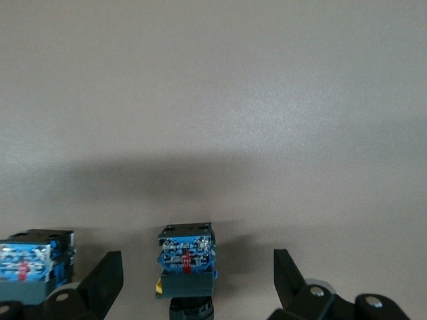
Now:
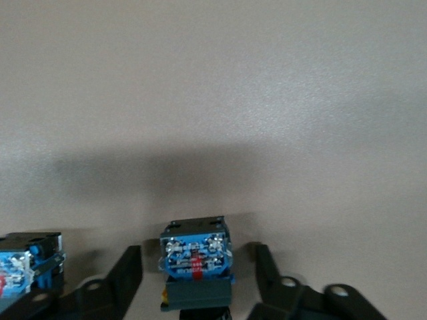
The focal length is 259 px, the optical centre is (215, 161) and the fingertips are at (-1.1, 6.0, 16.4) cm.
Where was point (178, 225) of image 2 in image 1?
[173, 229]
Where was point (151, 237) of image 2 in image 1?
[150, 236]
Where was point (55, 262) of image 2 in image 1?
[67, 255]
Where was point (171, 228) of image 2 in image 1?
[167, 230]
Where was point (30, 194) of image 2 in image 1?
[49, 197]
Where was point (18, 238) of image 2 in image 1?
[38, 234]
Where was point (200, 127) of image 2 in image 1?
[199, 140]
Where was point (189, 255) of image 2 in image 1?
[181, 253]
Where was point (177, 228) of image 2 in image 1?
[172, 231]
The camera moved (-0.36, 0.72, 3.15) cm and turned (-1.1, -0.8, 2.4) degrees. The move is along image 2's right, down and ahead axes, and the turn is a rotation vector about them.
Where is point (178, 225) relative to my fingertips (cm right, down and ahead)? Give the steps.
Same point in image 1: (173, 229)
Lens distortion: small
Without the rotation = (173, 229) rotated by (1.1, 0.8, -2.4) degrees = (180, 225)
Disparity in x = 180 - 178 = 2 px, too small to triangulate
Estimated depth ≈ 14.8 cm
Right of the camera = (x - centre x) × depth / focal length = (178 - 215) × 14.8 / 259 = -2.1 cm
Down from the camera = (y - centre y) × depth / focal length = (225 - 161) × 14.8 / 259 = 3.7 cm
From the fingertips = (right, down, depth) - fingertips = (-2.1, 3.7, 14.8) - (-1.1, 6.0, 16.4) = (-1.0, -2.3, -1.6) cm
Would closing now pinch that exact spot? no
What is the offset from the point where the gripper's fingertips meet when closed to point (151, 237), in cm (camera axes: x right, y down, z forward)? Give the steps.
Same point in image 1: (150, 236)
Lens distortion: small
Without the rotation = (150, 236) rotated by (1.1, 0.8, -2.4) degrees = (157, 233)
Disparity in x = 157 - 151 = 6 px, too small to triangulate
Estimated depth ≈ 15.7 cm
Right of the camera = (x - centre x) × depth / focal length = (151 - 215) × 15.7 / 259 = -3.9 cm
Down from the camera = (y - centre y) × depth / focal length = (237 - 161) × 15.7 / 259 = 4.6 cm
From the fingertips = (right, down, depth) - fingertips = (-3.9, 4.6, 15.7) - (-1.1, 6.0, 16.4) = (-2.8, -1.4, -0.7) cm
Would closing now pinch that exact spot? maybe
